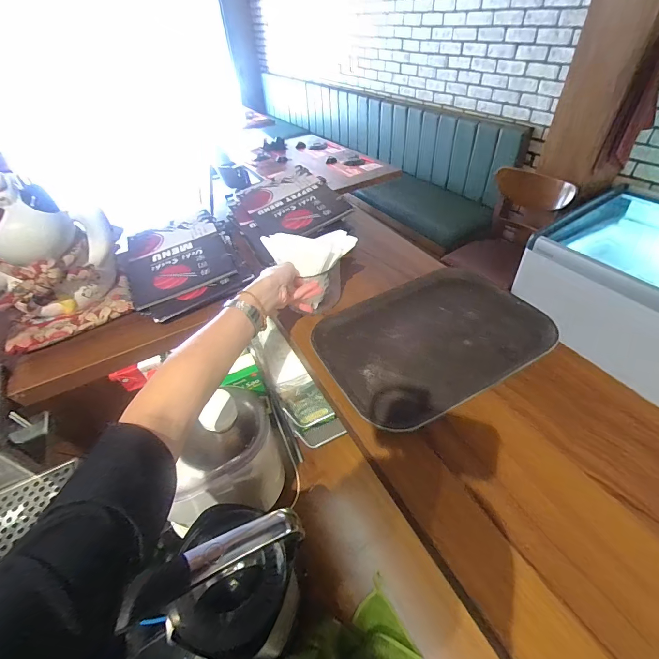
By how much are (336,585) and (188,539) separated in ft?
0.954

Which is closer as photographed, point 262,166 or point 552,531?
point 552,531

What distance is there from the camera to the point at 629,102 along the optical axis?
4.788 feet

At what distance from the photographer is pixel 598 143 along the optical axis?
1.588 metres

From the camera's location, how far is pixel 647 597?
0.326 metres

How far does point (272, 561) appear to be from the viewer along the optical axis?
0.490m

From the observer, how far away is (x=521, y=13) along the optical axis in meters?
1.866

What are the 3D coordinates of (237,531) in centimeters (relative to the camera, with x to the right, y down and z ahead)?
(-11.7, 25.9, 45.0)

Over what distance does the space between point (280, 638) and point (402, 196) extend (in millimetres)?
2737

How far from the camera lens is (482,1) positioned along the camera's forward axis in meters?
2.022

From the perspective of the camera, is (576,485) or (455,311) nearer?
(576,485)

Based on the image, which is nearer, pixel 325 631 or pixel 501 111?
pixel 325 631

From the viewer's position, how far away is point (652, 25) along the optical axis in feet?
4.244

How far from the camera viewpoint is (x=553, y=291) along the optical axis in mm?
1595

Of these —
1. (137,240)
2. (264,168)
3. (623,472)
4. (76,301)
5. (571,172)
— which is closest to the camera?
(623,472)

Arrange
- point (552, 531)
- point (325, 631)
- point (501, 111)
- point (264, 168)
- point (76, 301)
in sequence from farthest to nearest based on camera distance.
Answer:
point (264, 168)
point (501, 111)
point (76, 301)
point (325, 631)
point (552, 531)

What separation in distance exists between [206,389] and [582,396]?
482 millimetres

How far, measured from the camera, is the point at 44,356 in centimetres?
61.0

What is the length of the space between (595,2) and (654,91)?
0.442m

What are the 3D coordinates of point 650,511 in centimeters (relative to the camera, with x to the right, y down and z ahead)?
(34.2, 19.4, 37.5)

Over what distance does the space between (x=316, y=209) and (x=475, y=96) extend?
2.164 meters

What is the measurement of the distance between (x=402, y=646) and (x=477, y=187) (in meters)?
2.612

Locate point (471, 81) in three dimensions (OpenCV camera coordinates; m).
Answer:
(0.919, -1.599, 2.268)
